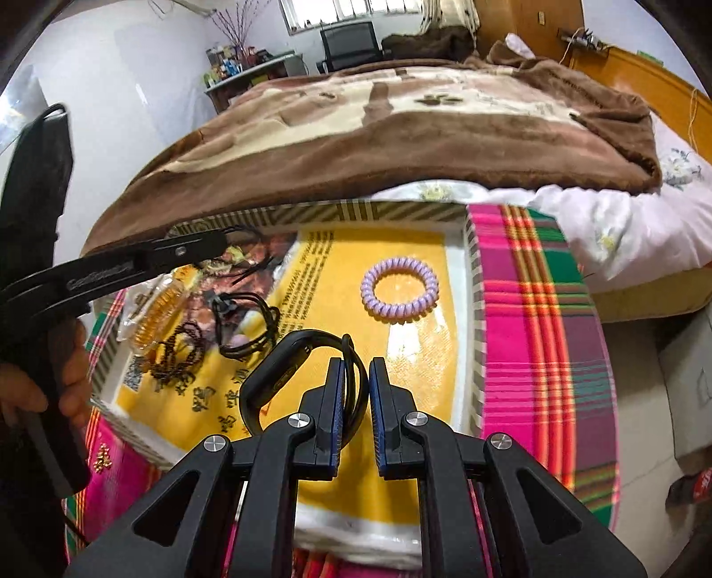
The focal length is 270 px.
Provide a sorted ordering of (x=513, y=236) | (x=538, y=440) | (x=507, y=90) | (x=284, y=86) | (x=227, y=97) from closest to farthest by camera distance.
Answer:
(x=538, y=440) → (x=513, y=236) → (x=507, y=90) → (x=284, y=86) → (x=227, y=97)

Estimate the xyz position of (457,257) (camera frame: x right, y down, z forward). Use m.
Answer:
(0.081, -0.032, 0.201)

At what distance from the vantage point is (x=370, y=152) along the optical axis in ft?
1.428

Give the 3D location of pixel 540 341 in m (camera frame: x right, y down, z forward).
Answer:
(0.124, 0.029, 0.150)

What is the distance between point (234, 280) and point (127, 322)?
0.408 feet

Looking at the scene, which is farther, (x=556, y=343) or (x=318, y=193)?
(x=318, y=193)

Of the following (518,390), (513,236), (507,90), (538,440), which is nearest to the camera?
(538,440)

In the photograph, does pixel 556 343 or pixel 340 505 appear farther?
pixel 556 343

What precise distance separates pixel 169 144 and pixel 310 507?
6.784 ft

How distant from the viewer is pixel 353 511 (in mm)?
117

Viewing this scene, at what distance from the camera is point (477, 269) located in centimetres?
15.4

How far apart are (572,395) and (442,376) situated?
90 millimetres

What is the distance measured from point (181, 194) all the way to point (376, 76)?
105.4cm

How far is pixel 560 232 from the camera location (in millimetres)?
197

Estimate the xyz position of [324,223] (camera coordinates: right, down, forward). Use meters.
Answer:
(-0.027, -0.068, 0.239)

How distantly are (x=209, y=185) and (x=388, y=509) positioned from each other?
621mm

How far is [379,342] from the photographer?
0.573 ft

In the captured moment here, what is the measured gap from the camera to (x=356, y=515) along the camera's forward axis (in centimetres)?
11.5

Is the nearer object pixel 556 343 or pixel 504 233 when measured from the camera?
pixel 556 343

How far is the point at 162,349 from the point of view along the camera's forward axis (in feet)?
0.693

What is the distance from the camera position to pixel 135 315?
0.197 m

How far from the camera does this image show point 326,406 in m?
0.084

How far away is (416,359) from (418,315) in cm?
3.1
